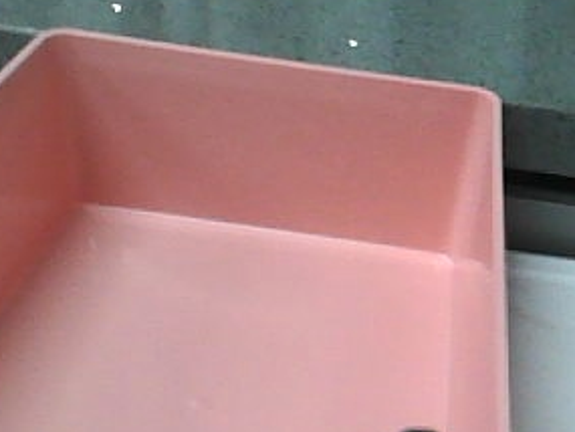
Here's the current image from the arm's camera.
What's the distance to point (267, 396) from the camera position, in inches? I'd say 17.8 in.
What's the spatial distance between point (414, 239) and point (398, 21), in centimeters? That's roughly 14.6 cm.
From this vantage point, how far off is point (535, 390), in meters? It's about 0.473 m away.
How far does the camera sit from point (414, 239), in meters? Close to 0.560 m.
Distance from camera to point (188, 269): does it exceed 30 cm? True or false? True
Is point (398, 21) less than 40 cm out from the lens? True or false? False
